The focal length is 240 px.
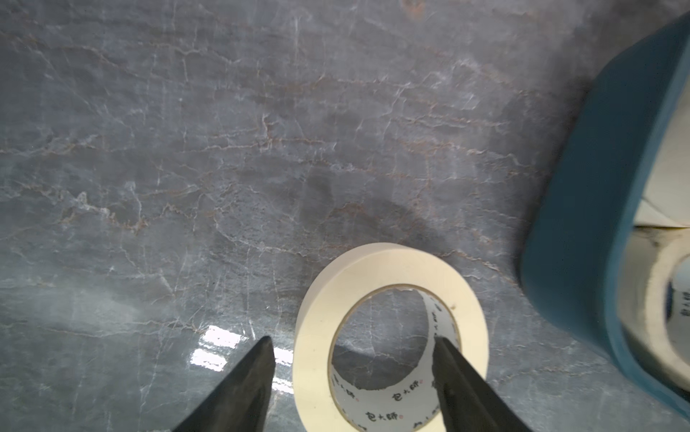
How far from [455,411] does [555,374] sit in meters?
0.199

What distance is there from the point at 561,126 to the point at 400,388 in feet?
0.785

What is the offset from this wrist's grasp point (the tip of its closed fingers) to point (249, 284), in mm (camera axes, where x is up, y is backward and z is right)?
(7, -61, -66)

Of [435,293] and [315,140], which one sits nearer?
[435,293]

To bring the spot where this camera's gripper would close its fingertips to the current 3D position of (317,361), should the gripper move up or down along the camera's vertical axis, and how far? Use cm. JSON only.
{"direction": "down", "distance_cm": 2.3}

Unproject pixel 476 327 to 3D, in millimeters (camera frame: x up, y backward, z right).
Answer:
(-65, -146, 76)

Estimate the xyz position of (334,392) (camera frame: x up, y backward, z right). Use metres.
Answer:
(-0.091, -0.131, -0.009)

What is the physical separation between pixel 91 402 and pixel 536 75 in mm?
379

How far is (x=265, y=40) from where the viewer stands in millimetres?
162

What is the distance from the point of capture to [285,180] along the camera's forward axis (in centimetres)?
16.2

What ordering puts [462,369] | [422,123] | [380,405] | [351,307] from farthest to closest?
[422,123] → [380,405] → [351,307] → [462,369]

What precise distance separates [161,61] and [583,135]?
0.973 feet

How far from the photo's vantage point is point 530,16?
204 mm

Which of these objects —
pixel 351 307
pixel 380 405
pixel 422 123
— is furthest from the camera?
pixel 422 123

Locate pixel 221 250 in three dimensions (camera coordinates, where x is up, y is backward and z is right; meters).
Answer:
(-0.022, -0.154, -0.083)

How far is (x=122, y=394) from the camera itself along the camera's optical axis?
141 mm

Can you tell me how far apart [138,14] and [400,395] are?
28.4 cm

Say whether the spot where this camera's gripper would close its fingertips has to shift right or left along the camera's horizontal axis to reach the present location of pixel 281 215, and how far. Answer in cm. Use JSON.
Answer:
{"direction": "left", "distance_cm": 4.7}

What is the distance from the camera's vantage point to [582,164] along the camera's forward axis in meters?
0.167

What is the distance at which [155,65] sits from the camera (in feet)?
0.487

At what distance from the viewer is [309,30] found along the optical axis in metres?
0.168

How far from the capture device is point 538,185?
0.201 meters

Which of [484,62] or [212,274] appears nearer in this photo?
[212,274]

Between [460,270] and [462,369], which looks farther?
[460,270]

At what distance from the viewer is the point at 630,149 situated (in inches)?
5.43

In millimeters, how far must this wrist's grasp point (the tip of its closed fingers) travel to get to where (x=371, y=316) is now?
79

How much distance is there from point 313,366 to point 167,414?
0.101 meters
